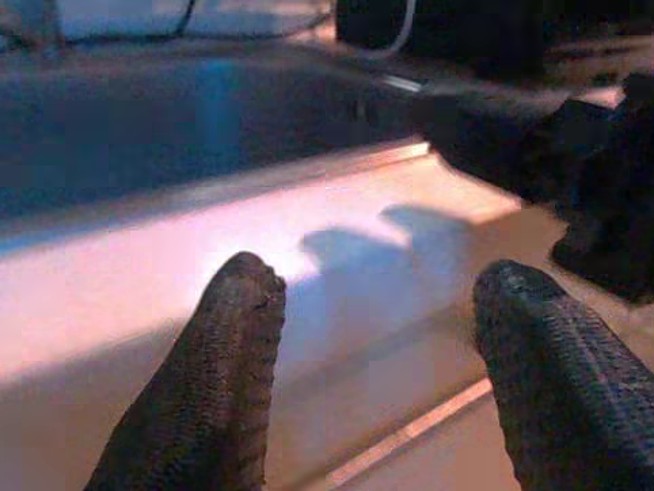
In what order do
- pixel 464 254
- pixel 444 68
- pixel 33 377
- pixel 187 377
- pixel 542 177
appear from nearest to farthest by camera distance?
pixel 187 377
pixel 33 377
pixel 542 177
pixel 464 254
pixel 444 68

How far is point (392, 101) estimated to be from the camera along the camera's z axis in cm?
46.1

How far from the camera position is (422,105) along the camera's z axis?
0.177 metres

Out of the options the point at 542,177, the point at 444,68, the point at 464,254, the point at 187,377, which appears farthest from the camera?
the point at 444,68

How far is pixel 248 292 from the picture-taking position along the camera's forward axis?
87 millimetres

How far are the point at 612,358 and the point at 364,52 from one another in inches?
21.78

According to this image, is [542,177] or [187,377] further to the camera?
[542,177]

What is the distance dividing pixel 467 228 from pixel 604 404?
14.5 centimetres

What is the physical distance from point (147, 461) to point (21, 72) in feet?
1.653

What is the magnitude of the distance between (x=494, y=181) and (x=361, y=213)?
56mm

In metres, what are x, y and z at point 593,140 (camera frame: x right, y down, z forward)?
(0.066, -0.026, 0.134)

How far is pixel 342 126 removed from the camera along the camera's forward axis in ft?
1.684

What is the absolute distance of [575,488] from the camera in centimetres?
6.4

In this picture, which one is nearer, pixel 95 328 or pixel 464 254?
pixel 95 328

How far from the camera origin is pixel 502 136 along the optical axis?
0.154 m

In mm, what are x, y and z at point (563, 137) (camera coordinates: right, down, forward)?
(61, -28, 141)

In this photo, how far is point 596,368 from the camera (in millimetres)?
66

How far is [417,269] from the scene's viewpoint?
7.47 inches

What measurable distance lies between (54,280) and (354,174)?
0.417 ft

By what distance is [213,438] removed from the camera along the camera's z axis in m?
0.063

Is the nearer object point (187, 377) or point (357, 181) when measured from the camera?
point (187, 377)

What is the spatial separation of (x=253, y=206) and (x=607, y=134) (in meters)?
0.119

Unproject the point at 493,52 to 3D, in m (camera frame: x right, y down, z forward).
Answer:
(0.141, -0.164, 0.463)
